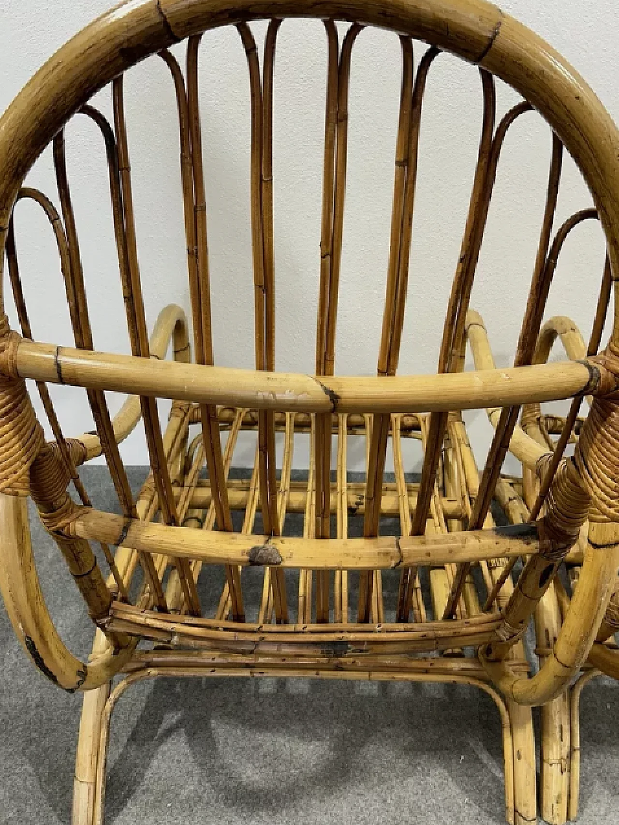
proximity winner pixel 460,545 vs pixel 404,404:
pixel 404,404
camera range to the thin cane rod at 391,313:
78.9 centimeters
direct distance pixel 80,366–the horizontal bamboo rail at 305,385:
19.6 centimeters
